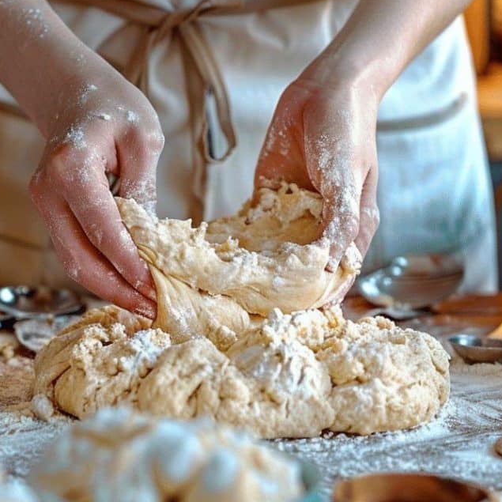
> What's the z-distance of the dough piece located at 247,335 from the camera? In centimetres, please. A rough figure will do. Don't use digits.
one hundred twenty-three centimetres
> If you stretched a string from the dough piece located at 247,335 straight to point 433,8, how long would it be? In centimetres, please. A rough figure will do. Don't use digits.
thirty-five centimetres
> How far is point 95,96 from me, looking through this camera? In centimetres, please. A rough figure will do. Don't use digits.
one hundred twenty-eight centimetres
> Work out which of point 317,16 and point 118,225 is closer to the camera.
point 118,225
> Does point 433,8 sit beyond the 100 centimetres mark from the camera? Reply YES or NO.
YES
